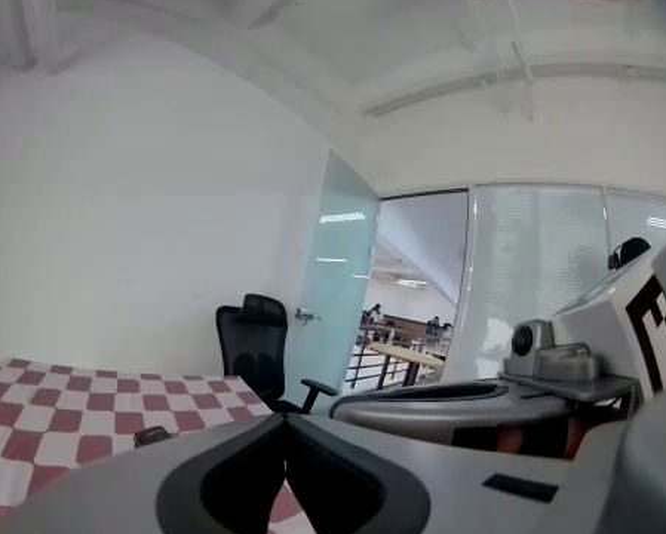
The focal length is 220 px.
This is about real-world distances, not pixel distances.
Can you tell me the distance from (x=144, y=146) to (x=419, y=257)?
2.593m

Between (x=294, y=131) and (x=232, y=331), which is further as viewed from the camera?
(x=294, y=131)

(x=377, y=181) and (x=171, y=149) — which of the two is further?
(x=377, y=181)

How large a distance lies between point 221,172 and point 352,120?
193.5 cm

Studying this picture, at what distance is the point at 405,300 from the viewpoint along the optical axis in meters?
3.019

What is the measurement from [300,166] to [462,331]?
1.769m

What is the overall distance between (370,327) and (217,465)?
284.8cm

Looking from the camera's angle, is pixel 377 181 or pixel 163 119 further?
pixel 377 181

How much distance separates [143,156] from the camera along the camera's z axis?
0.865 meters

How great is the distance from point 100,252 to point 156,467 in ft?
4.115

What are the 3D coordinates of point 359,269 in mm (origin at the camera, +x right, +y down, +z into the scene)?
(257, 19, 2196)

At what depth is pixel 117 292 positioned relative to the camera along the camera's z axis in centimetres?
78.2

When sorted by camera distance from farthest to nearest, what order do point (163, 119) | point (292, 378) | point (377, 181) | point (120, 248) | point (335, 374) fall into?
1. point (377, 181)
2. point (335, 374)
3. point (292, 378)
4. point (163, 119)
5. point (120, 248)

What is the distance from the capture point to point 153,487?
2.6 cm

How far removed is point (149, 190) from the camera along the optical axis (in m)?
0.901

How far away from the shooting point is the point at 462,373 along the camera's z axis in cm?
158.8

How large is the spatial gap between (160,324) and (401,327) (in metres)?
2.856

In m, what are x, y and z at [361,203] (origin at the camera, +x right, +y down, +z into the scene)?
(0.276, -0.604, 2.192)

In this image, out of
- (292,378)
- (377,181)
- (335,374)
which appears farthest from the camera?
(377,181)

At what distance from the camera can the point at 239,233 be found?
4.302 feet

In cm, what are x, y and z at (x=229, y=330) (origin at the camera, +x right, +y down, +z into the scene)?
(-57.9, 35.0, 113.2)

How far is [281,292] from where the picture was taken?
155.8 cm

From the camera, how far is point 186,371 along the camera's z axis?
1.021 m
